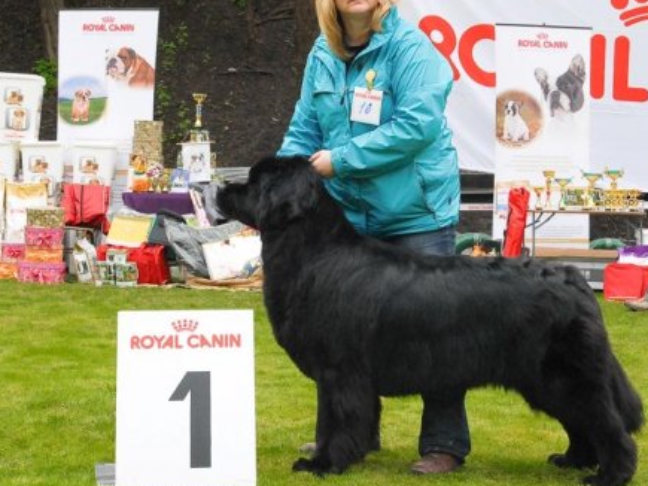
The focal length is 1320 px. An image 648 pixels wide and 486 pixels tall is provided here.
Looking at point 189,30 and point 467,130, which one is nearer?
point 467,130

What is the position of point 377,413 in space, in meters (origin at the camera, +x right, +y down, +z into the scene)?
(0.18, 0.58, 4.50)

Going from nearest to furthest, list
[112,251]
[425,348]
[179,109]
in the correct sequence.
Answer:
[425,348], [112,251], [179,109]

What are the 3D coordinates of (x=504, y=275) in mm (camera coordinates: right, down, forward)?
(556, 99, 4069)

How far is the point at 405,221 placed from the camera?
439cm

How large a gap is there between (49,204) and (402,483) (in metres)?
6.13

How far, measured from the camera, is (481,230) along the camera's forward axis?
13045 millimetres

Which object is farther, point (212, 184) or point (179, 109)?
point (179, 109)

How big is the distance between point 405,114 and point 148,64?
6649 millimetres

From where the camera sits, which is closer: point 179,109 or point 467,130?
point 467,130

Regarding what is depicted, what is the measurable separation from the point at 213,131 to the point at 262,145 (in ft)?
2.69

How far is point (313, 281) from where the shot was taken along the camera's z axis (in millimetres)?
4126

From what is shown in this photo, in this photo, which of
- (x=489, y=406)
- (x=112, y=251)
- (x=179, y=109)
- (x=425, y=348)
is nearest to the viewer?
(x=425, y=348)

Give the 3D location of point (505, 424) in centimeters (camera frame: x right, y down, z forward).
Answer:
(72, 71, 521)

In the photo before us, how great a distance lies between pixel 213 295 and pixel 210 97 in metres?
7.26

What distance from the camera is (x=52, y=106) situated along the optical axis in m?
15.8

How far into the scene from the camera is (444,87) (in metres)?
4.27

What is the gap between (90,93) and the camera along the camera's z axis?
10581 mm

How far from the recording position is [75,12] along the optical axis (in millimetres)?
10589

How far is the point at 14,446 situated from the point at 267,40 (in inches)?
493

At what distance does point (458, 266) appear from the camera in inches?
162

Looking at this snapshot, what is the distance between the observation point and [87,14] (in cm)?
1056

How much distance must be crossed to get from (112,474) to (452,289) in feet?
4.02
